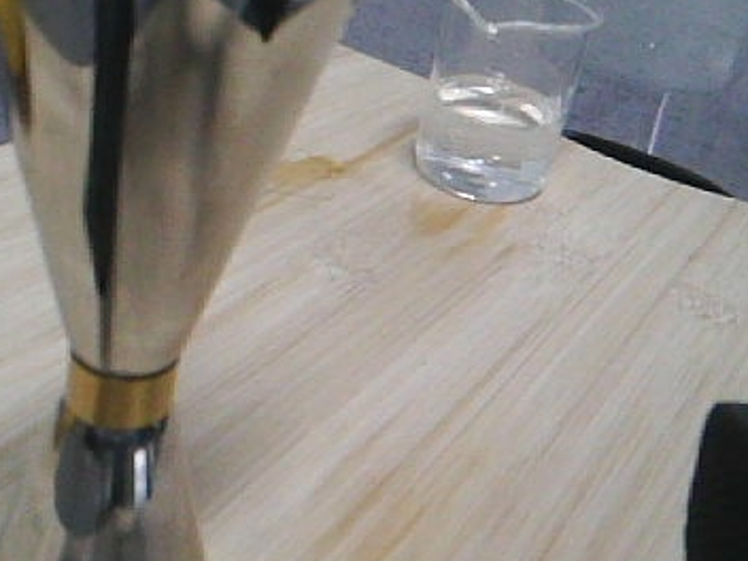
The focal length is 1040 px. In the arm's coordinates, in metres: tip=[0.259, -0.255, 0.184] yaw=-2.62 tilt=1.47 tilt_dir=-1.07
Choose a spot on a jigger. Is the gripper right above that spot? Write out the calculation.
Jigger: at (147, 213)
Where the gripper would land: below the picture
Offset right in the picture ~ -0.025 m
Offset up in the picture ~ 0.014 m
Picture right, in the arm's axes = (cos(yaw), sin(yaw)) = (cos(-2.62), sin(-2.62)) = (-0.867, -0.498)
Picture up, in the arm's axes = (-sin(yaw), cos(yaw)) = (0.498, -0.867)
Move = offset right * picture right + offset up * picture up = -0.025 * (-0.867, -0.498) + 0.014 * (0.498, -0.867) = (0.029, 0.000) m
Goal = tip + move = (0.259, -0.255) + (0.029, 0.000) = (0.288, -0.255) m
Distance to move = sqrt(0.029**2 + 0.000**2) = 0.029 m
Lined up (within 0.02 m)? 0.029 >= 0.02, so no
